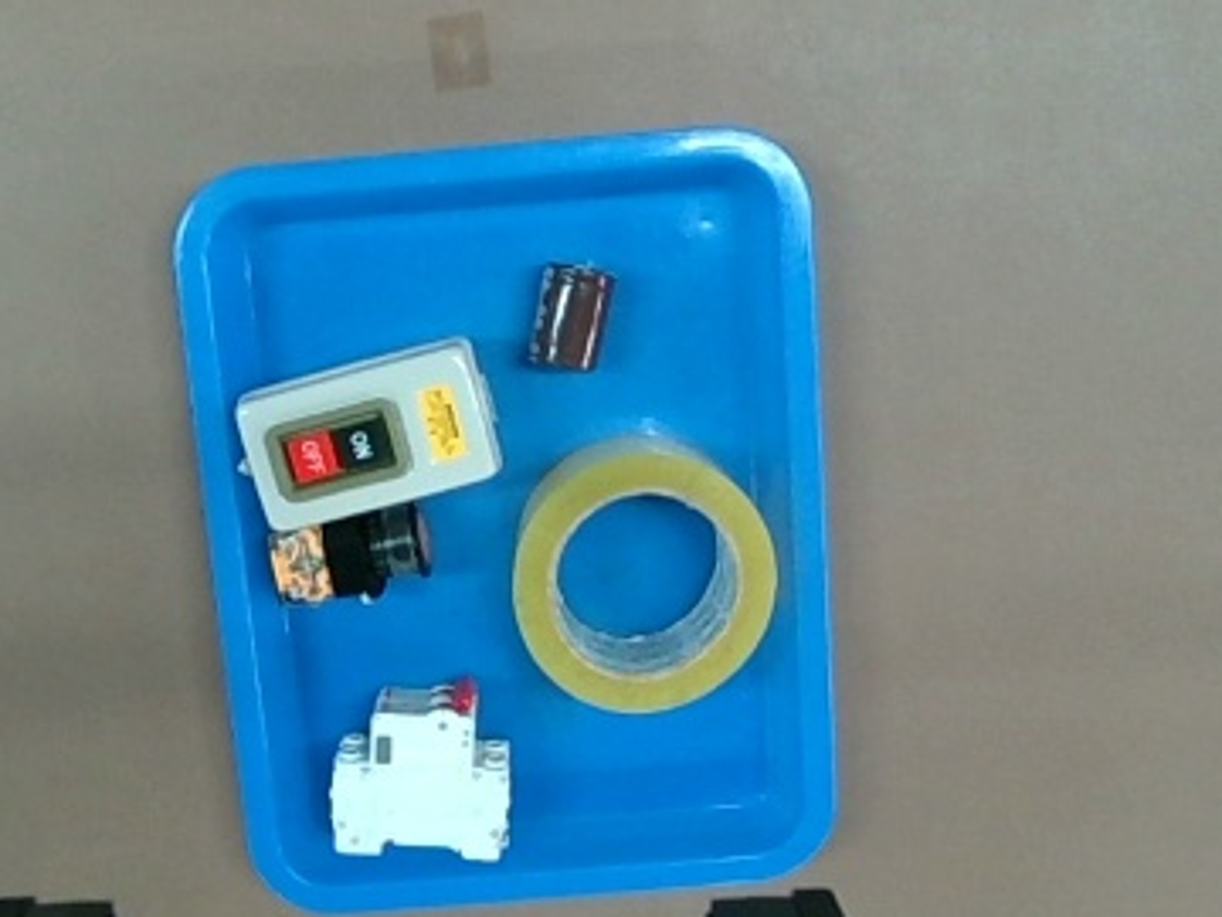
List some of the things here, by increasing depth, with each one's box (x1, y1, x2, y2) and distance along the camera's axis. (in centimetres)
black cylindrical capacitor: [526, 265, 614, 370]; 54.7 cm
yellow tape roll: [513, 435, 777, 713]; 55.5 cm
blue plastic tray: [177, 129, 835, 914]; 57.1 cm
white circuit breaker: [329, 679, 513, 863]; 57.5 cm

